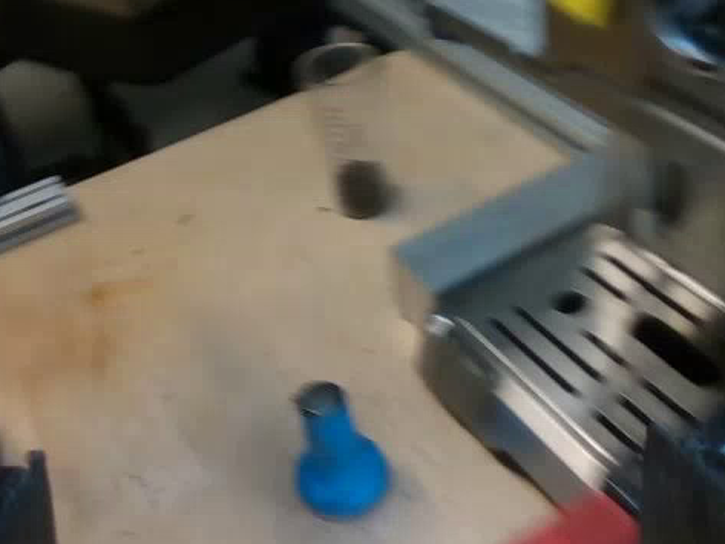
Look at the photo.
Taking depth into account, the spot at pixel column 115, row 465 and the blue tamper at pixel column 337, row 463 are 14.6 centimetres apart.
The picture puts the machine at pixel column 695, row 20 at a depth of 27.0 centimetres.
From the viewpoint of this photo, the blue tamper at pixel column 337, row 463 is 46.7 centimetres away.
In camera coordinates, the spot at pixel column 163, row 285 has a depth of 64.8 centimetres.
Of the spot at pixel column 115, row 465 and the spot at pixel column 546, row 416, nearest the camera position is the spot at pixel column 546, row 416.
